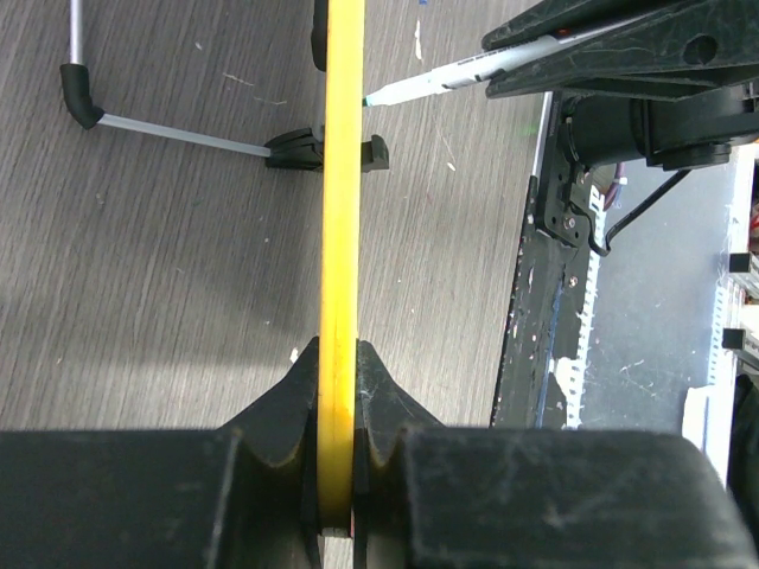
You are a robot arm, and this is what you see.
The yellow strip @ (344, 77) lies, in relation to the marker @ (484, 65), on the left side of it in the image.
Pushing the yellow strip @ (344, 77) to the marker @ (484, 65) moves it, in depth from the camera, farther
